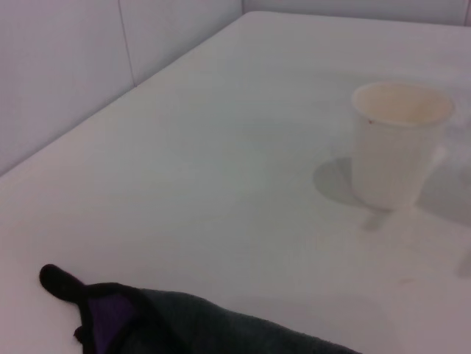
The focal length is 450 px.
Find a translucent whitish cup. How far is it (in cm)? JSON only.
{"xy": [401, 117], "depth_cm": 35.9}
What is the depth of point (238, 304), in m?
0.281
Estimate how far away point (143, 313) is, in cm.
26.3
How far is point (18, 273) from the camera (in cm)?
30.8
